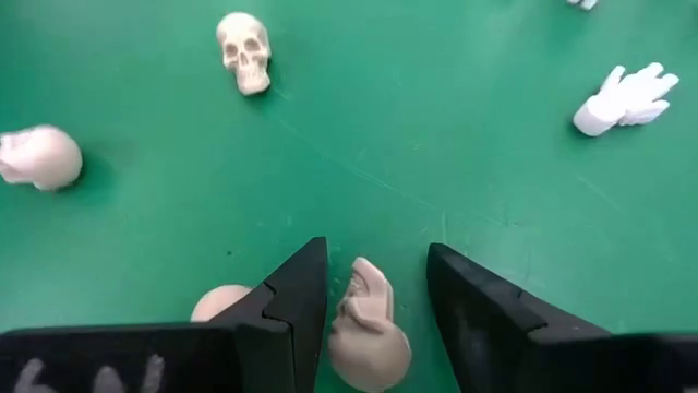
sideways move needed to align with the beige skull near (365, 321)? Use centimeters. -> Left: 0.7 cm.
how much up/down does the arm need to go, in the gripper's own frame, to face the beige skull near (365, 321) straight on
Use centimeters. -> Down: 0.5 cm.
